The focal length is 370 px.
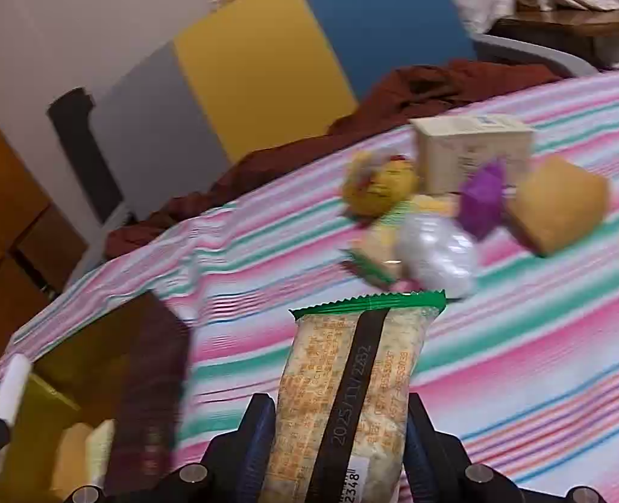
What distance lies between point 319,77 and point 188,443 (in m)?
0.916

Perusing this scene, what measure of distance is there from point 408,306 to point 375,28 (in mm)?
959

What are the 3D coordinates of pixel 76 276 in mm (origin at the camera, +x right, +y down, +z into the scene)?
(-586, 43, 799)

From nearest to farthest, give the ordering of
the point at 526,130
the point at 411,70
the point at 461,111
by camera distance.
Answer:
the point at 526,130 → the point at 461,111 → the point at 411,70

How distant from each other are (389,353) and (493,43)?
3.139 ft

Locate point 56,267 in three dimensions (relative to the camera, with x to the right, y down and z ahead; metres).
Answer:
(-1.009, 0.027, 1.229)

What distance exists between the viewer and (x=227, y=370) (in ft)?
0.827

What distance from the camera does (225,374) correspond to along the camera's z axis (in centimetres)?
25.0

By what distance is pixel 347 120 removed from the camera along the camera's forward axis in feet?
2.045

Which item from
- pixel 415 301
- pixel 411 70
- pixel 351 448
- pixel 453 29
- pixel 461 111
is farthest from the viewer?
pixel 453 29

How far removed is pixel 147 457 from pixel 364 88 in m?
0.949

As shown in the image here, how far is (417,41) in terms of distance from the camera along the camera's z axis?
85.3 cm

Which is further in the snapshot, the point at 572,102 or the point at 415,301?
the point at 572,102

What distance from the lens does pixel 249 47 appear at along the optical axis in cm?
88.9

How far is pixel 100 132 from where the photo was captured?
1018 millimetres

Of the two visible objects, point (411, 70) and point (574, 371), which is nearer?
point (574, 371)

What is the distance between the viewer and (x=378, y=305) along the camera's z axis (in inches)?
5.11

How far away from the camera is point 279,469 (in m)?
0.093

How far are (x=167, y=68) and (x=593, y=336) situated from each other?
1.125 m

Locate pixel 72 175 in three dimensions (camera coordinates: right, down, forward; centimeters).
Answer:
(-99.4, -35.2, 130.4)

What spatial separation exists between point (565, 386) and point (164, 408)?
0.846 ft

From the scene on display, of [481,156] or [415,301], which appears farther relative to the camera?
[481,156]

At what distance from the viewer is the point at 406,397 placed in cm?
10.1
